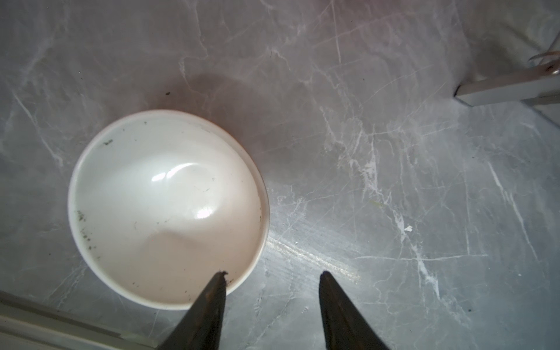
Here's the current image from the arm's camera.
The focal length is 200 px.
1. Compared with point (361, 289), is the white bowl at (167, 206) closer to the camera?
Yes
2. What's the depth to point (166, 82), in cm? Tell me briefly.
Around 15.6cm.
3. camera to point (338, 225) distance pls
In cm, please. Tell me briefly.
I'd say 18.4cm.
